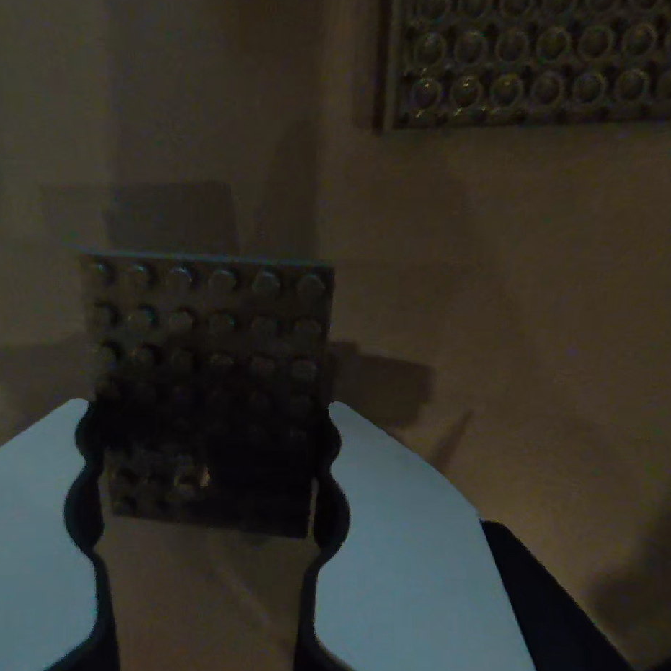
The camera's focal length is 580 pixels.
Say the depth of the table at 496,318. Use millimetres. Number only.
160
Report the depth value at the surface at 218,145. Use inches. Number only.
5.7
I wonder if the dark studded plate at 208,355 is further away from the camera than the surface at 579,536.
nope
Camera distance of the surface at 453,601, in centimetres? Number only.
7.8
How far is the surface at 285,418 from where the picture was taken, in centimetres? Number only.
12.1
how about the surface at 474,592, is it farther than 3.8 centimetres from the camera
yep
